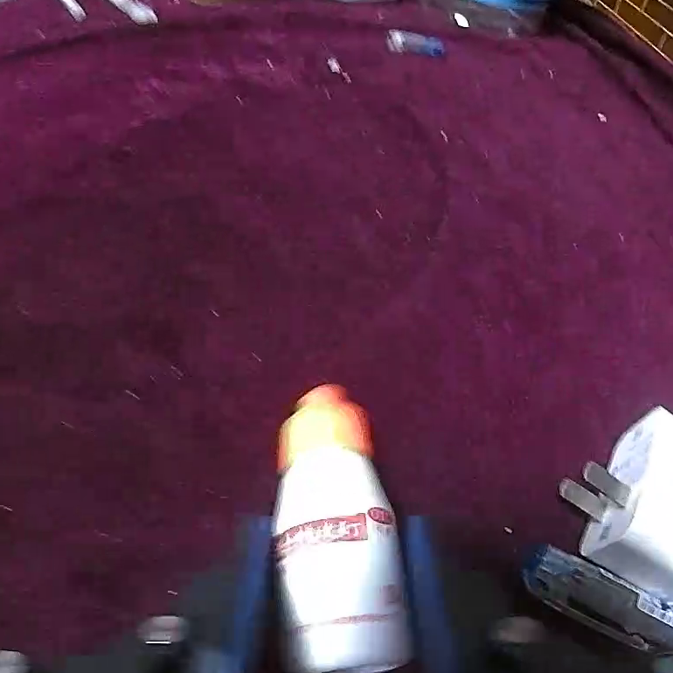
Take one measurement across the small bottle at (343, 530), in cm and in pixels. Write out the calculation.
True size ≈ 2.7 cm
Endpoints: (273, 539), (397, 524)
Size in pixels = √((397 − 273)² + (539 − 524)²) = 125 px
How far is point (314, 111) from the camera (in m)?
0.224
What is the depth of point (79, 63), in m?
0.236
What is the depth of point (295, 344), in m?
0.159
